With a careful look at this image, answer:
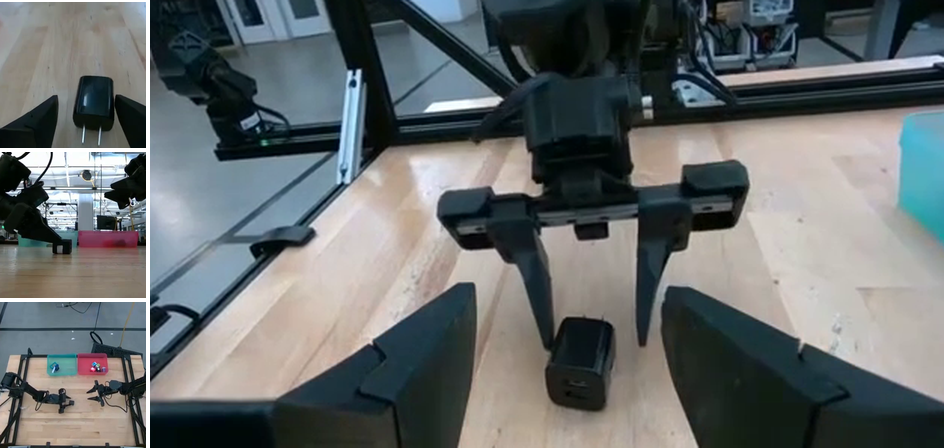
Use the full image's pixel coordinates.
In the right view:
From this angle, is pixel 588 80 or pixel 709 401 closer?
pixel 709 401

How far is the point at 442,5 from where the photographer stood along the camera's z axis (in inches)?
182.55

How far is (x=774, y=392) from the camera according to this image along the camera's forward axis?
6.8 centimetres

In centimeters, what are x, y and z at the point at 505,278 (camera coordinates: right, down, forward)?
(-3.1, 4.1, 37.2)

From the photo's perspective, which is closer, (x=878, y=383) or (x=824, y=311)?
(x=878, y=383)

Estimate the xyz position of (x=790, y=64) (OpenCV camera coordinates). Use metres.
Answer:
(1.055, -0.698, 2.188)

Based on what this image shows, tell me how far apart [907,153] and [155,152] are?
4102 millimetres

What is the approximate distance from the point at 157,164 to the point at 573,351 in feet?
12.37

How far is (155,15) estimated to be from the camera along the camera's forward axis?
55.9cm

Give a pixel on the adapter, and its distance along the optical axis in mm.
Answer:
[582,359], 256 mm

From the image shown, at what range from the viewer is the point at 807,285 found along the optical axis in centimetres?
32.7

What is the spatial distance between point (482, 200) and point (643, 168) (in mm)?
255

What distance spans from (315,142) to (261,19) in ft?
16.15

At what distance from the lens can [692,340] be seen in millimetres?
91

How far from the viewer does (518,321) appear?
0.33 metres

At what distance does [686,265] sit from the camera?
0.36m

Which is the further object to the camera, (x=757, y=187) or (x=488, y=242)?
(x=757, y=187)

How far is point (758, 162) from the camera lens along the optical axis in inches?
18.98
